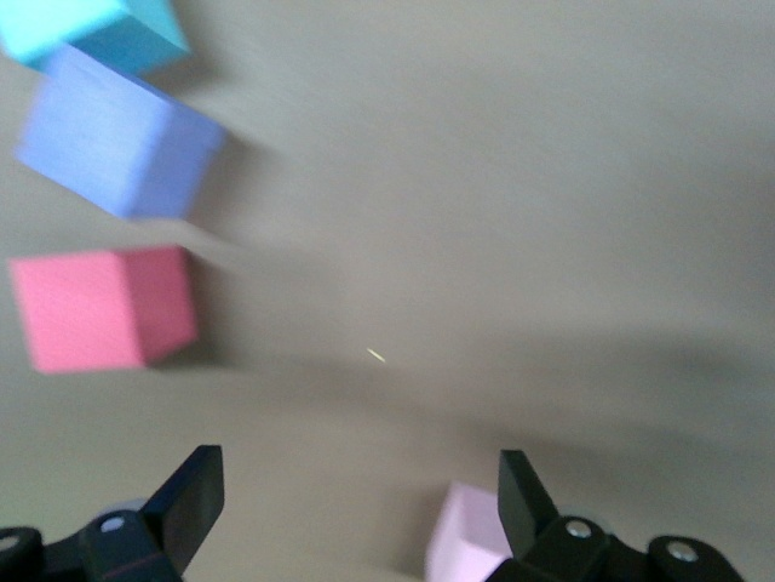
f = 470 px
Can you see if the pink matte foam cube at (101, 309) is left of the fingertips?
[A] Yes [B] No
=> [A]
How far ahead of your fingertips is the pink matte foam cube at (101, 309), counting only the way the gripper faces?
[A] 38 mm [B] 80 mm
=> [B]
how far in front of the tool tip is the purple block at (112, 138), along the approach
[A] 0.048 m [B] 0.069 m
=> [B]
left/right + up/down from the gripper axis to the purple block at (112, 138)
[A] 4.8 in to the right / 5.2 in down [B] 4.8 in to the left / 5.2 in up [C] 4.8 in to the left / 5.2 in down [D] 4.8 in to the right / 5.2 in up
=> [B]
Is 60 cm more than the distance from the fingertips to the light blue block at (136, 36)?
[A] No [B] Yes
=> [B]
